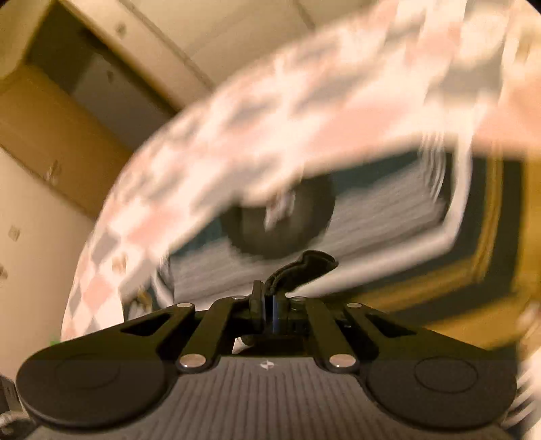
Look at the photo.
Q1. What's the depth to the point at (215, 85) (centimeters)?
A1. Approx. 166.1 cm

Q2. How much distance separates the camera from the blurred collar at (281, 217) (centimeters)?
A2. Approx. 32.4 cm

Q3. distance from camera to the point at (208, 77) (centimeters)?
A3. Approx. 160.4 cm

